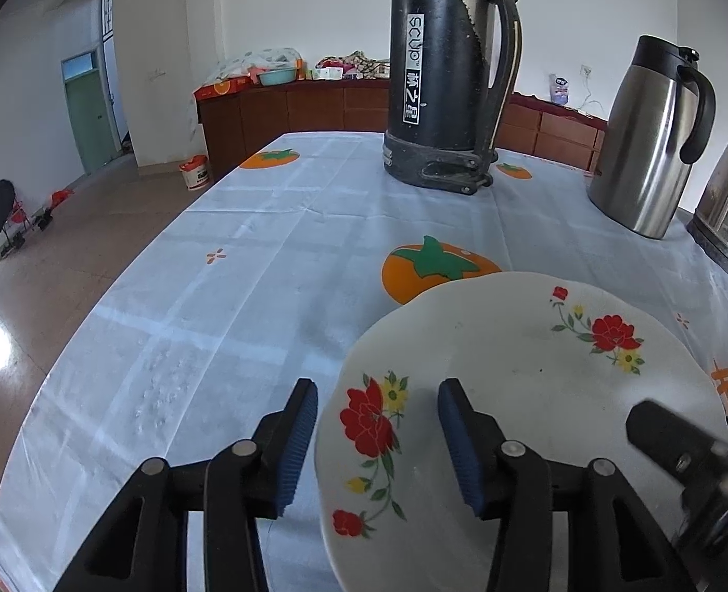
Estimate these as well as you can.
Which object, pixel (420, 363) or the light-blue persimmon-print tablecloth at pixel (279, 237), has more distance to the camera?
the light-blue persimmon-print tablecloth at pixel (279, 237)

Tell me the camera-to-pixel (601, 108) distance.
150.0 centimetres

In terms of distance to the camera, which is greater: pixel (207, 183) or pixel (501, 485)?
pixel (207, 183)

